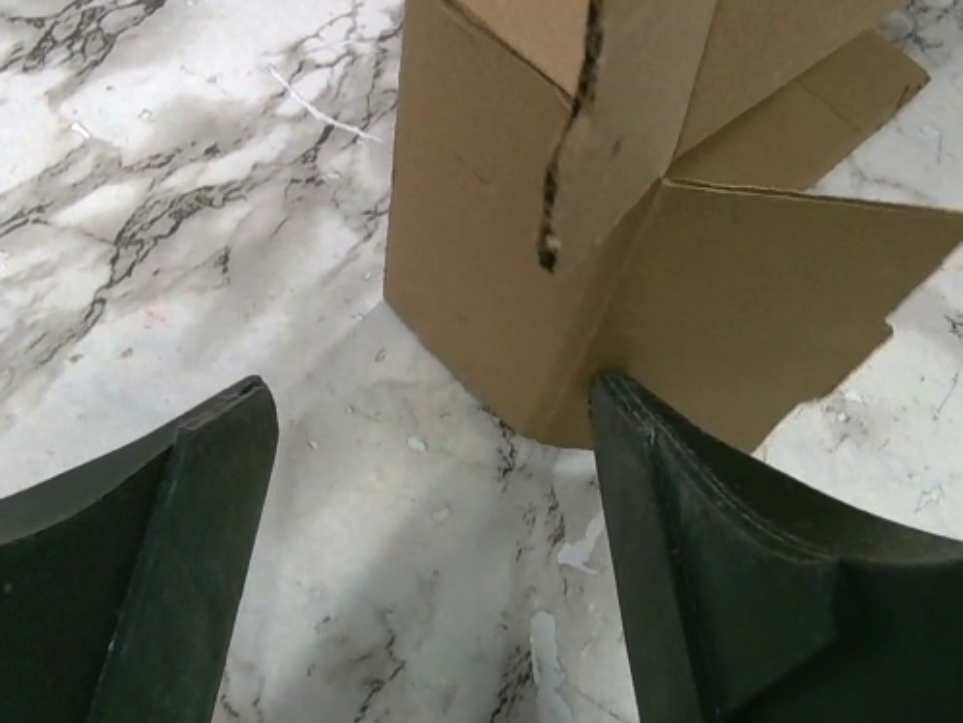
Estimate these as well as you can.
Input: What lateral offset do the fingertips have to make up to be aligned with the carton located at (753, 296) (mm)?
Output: 59 millimeters right
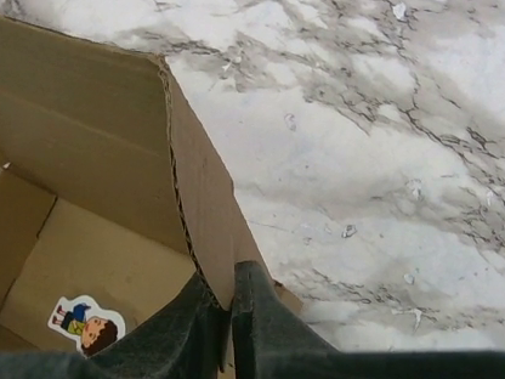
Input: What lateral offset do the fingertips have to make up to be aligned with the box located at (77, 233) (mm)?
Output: 100 millimeters left
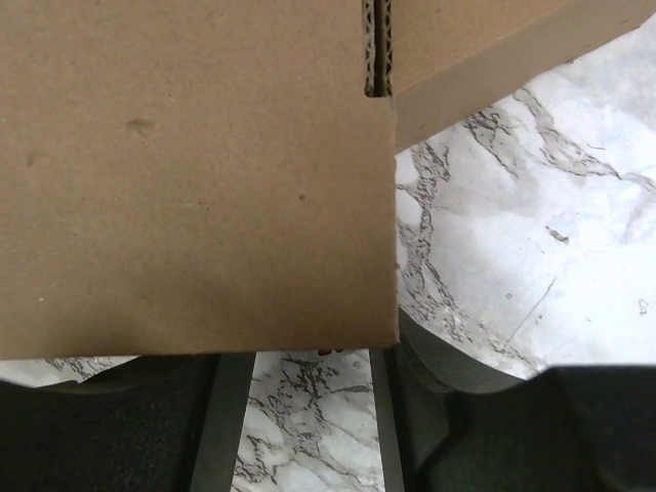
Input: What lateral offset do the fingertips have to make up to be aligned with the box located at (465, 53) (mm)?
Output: 39 millimeters right
